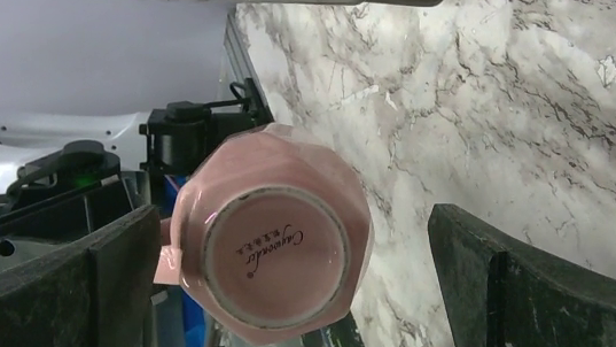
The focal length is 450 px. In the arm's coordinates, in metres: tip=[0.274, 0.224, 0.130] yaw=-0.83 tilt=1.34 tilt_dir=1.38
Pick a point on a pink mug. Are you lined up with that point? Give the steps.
Pink mug: pixel (270, 228)
Where the gripper would land if lowered vertically: (295, 210)
Error right in the picture ~ 0.007 m (measured parallel to the ground, though from here the point appears left of the landing spot)
Error up in the picture ~ -0.005 m
Picture right, in the arm's axes = (cos(yaw), sin(yaw)) = (cos(-0.83), sin(-0.83)) = (0.675, -0.738)
Picture up, in the arm's axes = (-sin(yaw), cos(yaw)) = (0.738, 0.675)
Move = error right * picture right + error up * picture up = 0.007 * (0.675, -0.738) + (-0.005) * (0.738, 0.675) = (0.001, -0.009) m
Target = tip + move = (0.274, 0.224) + (0.001, -0.009) = (0.275, 0.215) m
Distance to move = sqrt(0.001**2 + (-0.009)**2) = 0.009 m
Lined up (within 0.02 m)? 0.009 < 0.02, so yes
